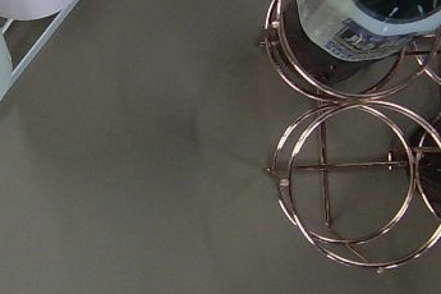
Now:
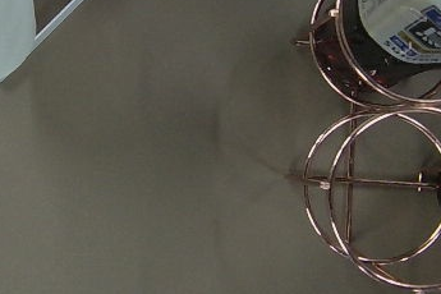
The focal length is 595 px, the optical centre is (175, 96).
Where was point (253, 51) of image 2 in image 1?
[221, 57]
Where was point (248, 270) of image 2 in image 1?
[238, 260]
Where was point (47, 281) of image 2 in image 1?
[55, 290]
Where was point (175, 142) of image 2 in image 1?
[158, 149]
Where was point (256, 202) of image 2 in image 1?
[238, 197]
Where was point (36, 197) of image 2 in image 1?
[36, 214]
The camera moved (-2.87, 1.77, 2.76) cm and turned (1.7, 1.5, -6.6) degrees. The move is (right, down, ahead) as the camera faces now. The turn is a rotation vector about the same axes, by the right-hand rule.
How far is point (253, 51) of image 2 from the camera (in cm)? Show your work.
In image 1: (221, 57)
Lens distortion: small
Corrected for the turn = (221, 57) rotated by (-1.7, -1.5, 6.6) degrees = (208, 79)
Disparity in x = 208 - 253 = -45 px
Pixels from centre = 208 - 175 = 33 px
Depth = (focal length * move right - pixels from centre * move ahead) / disparity = (595 * (-2.87) - 33 * 2.76) / (-45) = (-1707.65 - 91.08) / (-45) = -1798.73 / (-45) = 40.0 cm
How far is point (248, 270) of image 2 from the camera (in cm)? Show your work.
In image 1: (238, 260)
Lens distortion: small
Corrected for the turn = (238, 260) rotated by (-1.7, -1.5, 6.6) degrees = (202, 284)
Disparity in x = 202 - 248 = -46 px
Pixels from centre = 202 - 175 = 27 px
Depth = (focal length * move right - pixels from centre * move ahead) / disparity = (595 * (-2.87) - 27 * 2.76) / (-46) = (-1707.65 - 74.52) / (-46) = -1782.17 / (-46) = 38.7 cm
